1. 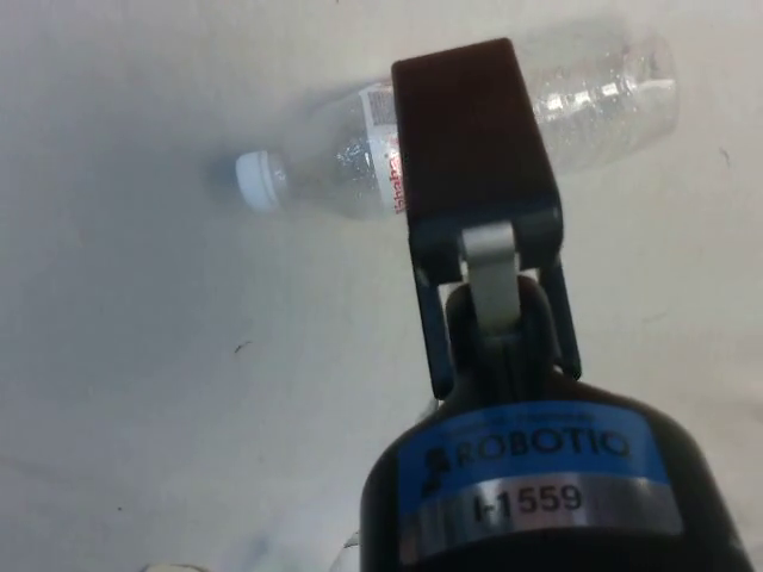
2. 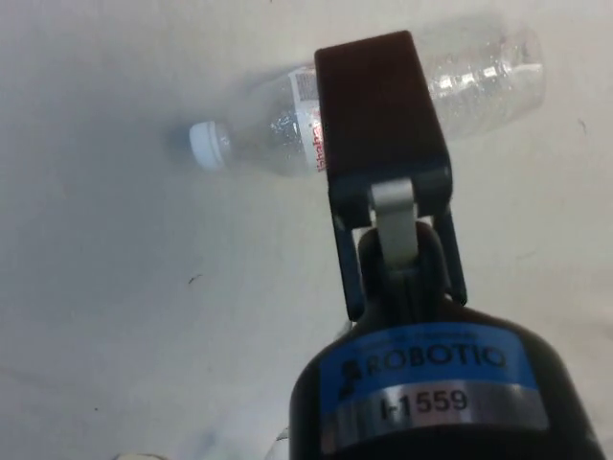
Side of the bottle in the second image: right.
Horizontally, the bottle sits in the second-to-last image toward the right.
